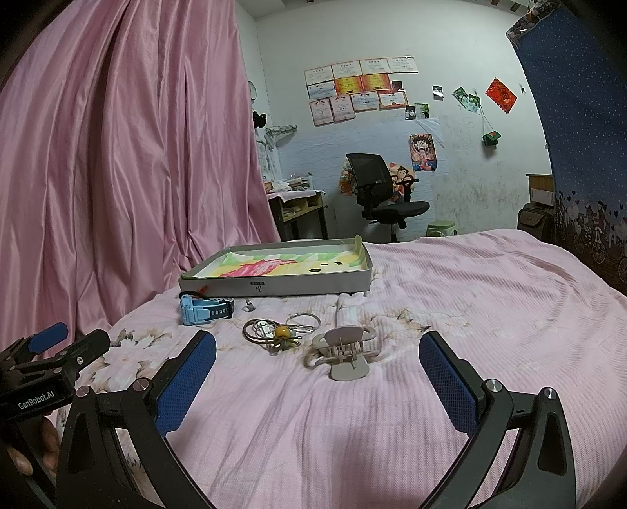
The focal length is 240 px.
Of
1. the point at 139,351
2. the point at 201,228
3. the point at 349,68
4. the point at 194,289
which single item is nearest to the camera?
the point at 139,351

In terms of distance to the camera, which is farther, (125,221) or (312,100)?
(312,100)

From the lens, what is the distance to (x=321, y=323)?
0.298m

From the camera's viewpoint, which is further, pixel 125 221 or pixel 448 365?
pixel 125 221

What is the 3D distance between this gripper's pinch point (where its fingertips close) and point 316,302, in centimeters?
22.3

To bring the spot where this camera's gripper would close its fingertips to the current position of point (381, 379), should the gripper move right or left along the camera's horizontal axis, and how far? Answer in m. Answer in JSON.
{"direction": "right", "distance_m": 0.053}

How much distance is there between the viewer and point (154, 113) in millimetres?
596

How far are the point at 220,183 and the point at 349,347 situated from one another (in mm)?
1181

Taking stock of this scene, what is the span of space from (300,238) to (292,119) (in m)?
1.254

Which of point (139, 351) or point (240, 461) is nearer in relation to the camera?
point (240, 461)

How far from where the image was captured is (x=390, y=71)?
1.723m

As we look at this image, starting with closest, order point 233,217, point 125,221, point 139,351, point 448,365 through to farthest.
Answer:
point 448,365 → point 139,351 → point 125,221 → point 233,217

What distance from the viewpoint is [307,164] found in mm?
2235

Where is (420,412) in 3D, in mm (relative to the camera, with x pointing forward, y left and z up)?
(130, -72, -101)

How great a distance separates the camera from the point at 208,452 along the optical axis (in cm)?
11.1

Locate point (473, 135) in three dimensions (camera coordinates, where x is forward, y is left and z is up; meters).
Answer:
(1.721, -1.546, 1.256)

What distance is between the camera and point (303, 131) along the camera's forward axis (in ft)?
7.007

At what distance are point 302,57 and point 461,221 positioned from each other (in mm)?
2375

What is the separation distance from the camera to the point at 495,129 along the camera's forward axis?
161.7 cm

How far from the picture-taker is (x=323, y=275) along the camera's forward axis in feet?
1.205

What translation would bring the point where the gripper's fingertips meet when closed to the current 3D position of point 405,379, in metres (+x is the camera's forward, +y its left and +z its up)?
(0.038, -0.071, -0.056)

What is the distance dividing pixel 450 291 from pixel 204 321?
0.358 meters

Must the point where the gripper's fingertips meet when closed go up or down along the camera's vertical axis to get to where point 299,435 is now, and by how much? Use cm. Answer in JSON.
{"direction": "down", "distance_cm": 7.7}

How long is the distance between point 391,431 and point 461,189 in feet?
7.912

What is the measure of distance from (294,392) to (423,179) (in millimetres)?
2297

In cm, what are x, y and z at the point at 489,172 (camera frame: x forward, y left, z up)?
(178.9, -171.8, 90.2)

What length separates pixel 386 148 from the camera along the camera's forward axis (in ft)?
6.599
